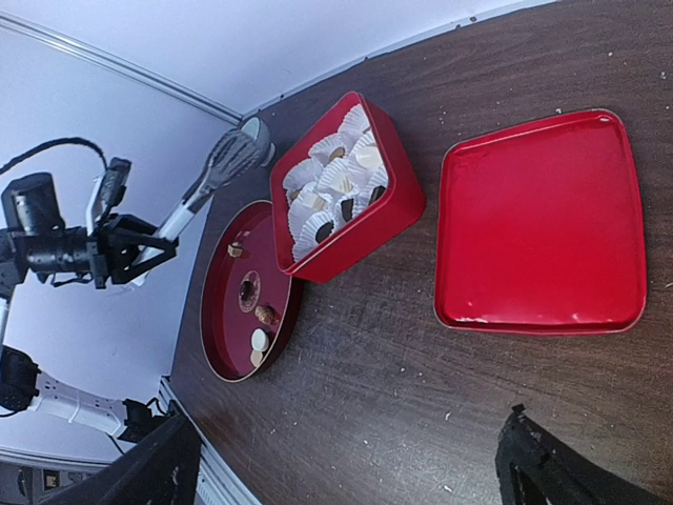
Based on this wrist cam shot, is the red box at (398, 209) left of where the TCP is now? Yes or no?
No.
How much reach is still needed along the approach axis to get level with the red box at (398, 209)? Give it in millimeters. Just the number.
272
